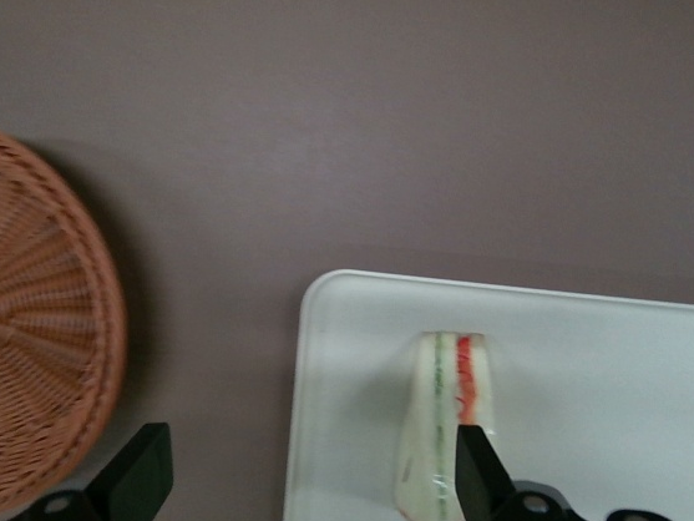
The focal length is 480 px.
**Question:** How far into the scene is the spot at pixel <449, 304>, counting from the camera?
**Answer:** 37.1cm

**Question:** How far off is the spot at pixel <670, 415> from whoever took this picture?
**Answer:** 36.9cm

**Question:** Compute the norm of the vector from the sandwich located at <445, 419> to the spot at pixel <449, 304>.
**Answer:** 9.0cm

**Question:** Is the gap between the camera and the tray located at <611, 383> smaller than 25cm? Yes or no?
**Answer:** no

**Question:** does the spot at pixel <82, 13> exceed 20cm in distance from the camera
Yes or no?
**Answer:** yes

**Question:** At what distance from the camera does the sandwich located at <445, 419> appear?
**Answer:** 32.0cm

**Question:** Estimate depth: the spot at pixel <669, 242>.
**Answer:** 36.0cm

